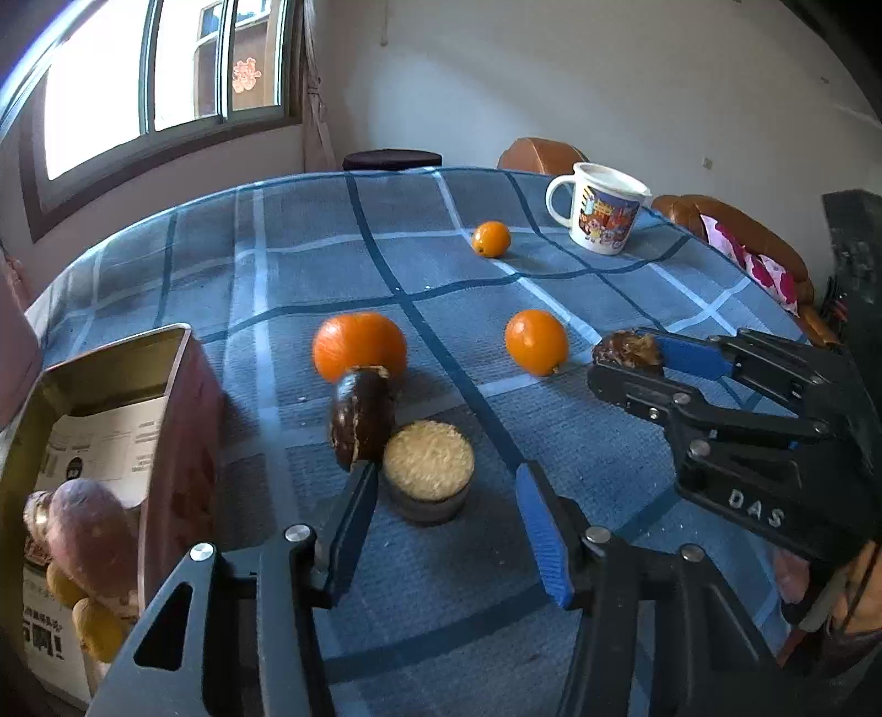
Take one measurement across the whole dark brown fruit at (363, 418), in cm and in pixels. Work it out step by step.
Real size: about 2.4 cm
Edges: (331, 418), (394, 418)
Size in the image = 394 - 331 = 63 px
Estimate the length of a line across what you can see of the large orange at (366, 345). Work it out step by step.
Real size: about 4.6 cm
Edges: (312, 351), (405, 341)
Size in the image = sqrt((405 - 312)^2 + (351 - 341)^2) = 94 px
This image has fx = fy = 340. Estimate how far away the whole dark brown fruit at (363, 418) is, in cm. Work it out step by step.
Distance from the camera = focal length * real size / size in the image = 340 * 2.4 / 63 = 13.0 cm
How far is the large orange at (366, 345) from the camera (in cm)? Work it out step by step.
Distance from the camera = focal length * real size / size in the image = 340 * 4.6 / 94 = 16.6 cm
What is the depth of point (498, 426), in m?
0.17
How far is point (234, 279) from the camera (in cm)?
24.2
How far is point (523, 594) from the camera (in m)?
0.11
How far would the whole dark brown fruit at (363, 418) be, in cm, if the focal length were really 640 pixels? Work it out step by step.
Distance from the camera = focal length * real size / size in the image = 640 * 2.4 / 63 = 24.4 cm
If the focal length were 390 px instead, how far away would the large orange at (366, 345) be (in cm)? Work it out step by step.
Distance from the camera = focal length * real size / size in the image = 390 * 4.6 / 94 = 19.1 cm
